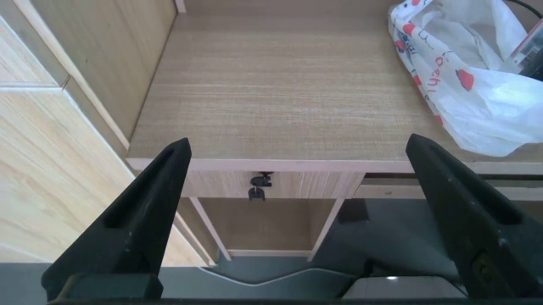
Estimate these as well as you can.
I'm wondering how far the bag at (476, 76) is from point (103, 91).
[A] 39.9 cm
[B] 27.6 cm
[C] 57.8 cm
[A]
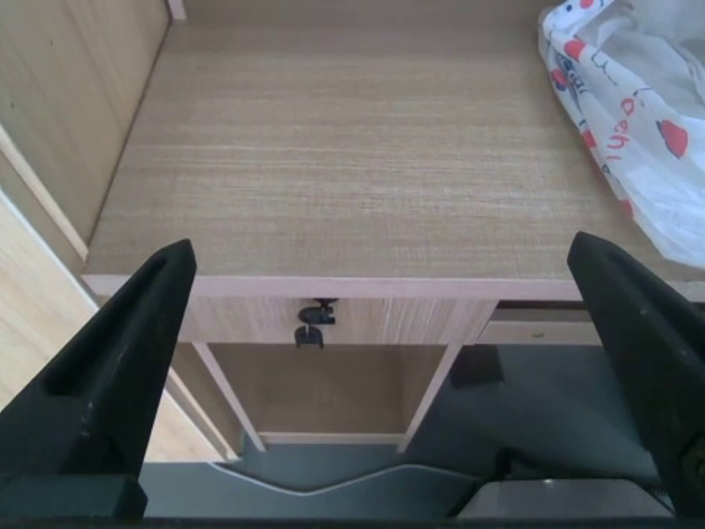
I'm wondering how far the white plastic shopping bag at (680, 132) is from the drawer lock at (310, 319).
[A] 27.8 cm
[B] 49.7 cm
[A]
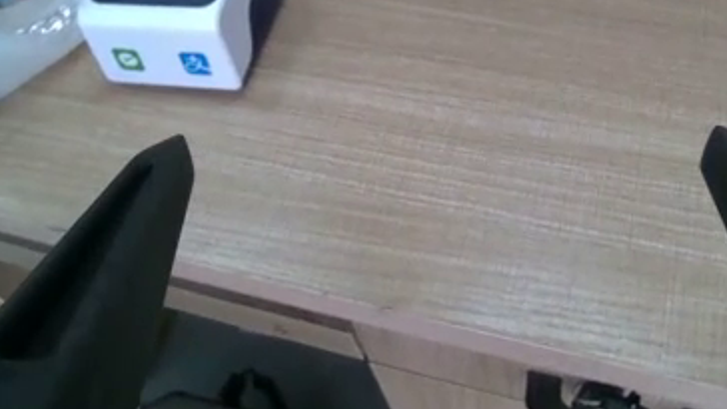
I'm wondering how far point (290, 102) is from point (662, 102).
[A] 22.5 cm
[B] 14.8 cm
[A]
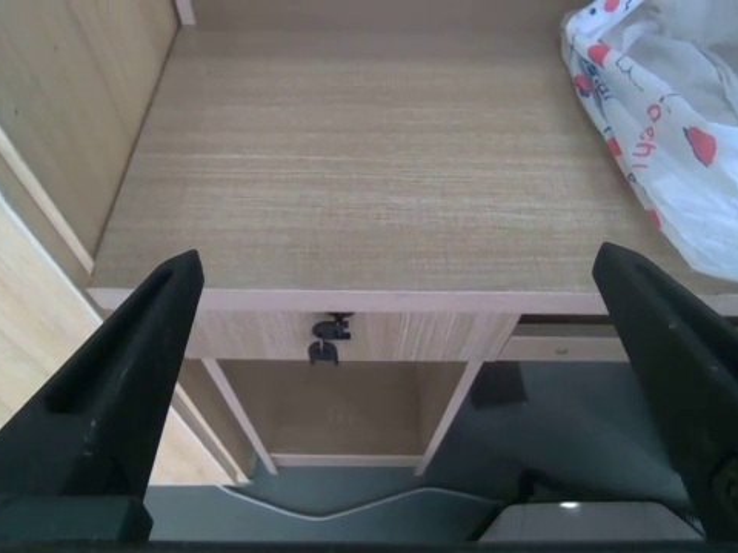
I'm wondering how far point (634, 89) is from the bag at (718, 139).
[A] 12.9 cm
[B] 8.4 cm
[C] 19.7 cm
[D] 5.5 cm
[B]
